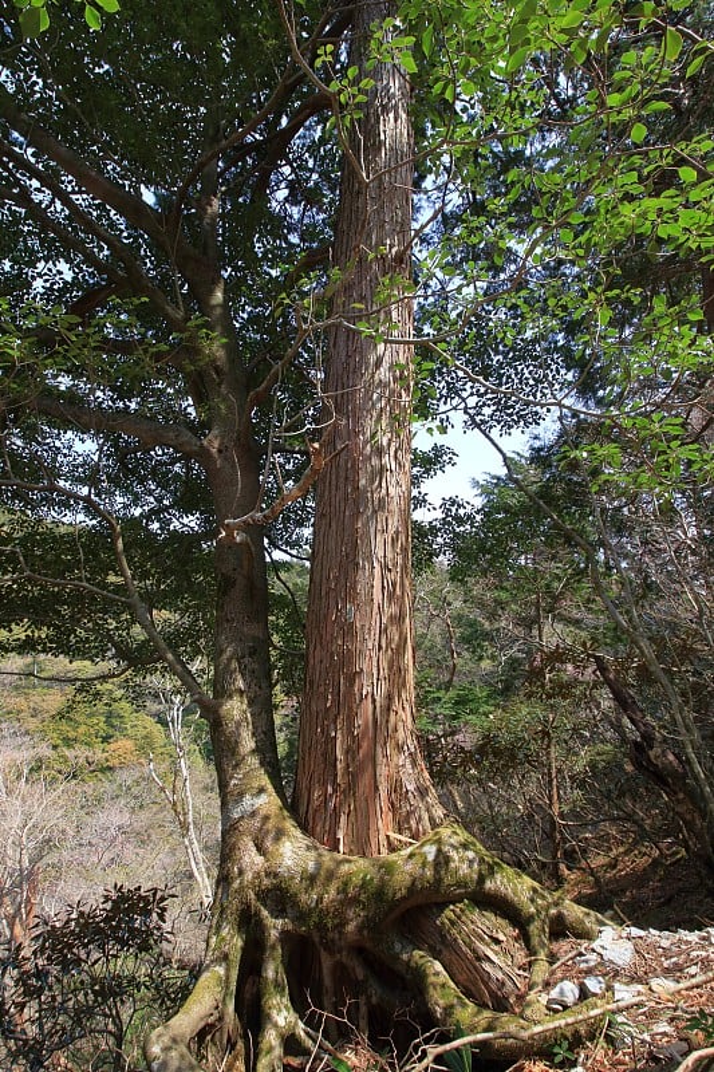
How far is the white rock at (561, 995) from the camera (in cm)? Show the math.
Edge pixels: (547, 996), (580, 996)
Physical size ≈ 11.5 cm
Size in pixels = 580 - 547 = 33 px
Focal length ≈ 600 px
Depth = focal length × physical size / size in pixels = 600 × 11.5 / 33 = 209.1 cm
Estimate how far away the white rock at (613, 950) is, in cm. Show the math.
Edge pixels: (598, 935), (632, 963)
Physical size ≈ 17.5 cm
Size in pixels = √((632 - 598)² + (963 - 935)²) = 44 px
Depth = focal length × physical size / size in pixels = 600 × 17.5 / 44 = 238.6 cm
